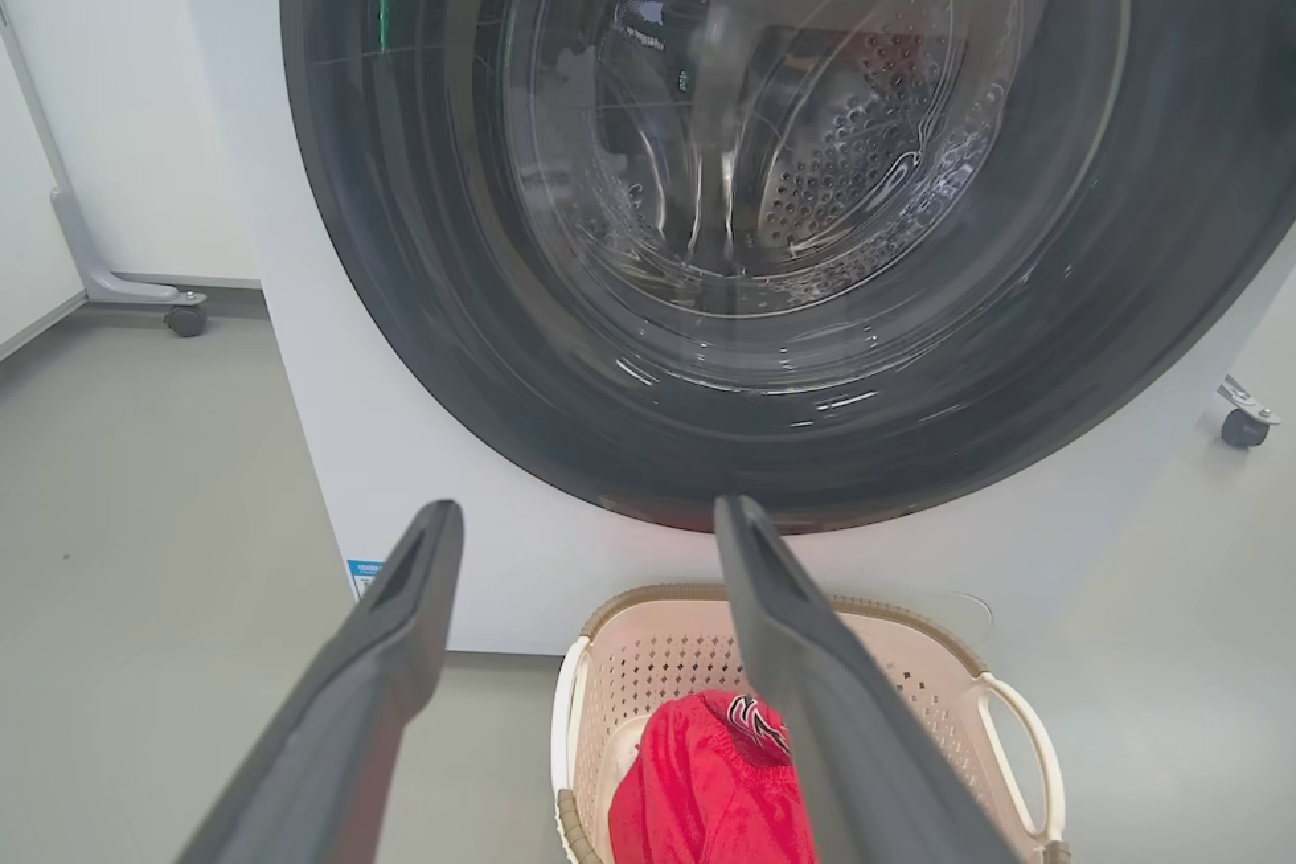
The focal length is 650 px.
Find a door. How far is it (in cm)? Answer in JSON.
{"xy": [817, 271], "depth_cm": 39.5}
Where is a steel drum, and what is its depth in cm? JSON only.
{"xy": [856, 138], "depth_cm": 35.2}
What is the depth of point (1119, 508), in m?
0.45
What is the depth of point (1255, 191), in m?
0.29
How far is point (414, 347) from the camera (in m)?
0.38
